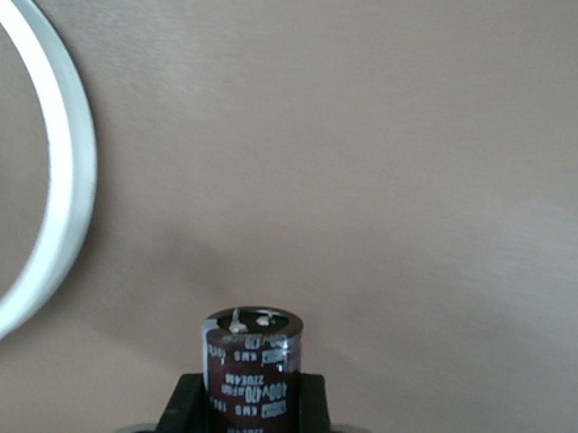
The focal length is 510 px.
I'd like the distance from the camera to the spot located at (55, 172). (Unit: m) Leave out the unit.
0.167

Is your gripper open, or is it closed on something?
Closed on something

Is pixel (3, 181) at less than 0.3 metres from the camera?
yep

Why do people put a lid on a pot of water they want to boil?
A lid traps heat and steam, so the water boils sooner.

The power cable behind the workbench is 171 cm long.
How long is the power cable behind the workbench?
171 cm

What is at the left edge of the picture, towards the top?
Part of a white ring

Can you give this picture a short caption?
Capacitor held above a plain tan surface

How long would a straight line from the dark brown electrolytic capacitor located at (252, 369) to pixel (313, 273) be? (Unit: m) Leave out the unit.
0.068

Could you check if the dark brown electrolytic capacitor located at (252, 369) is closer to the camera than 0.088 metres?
nope

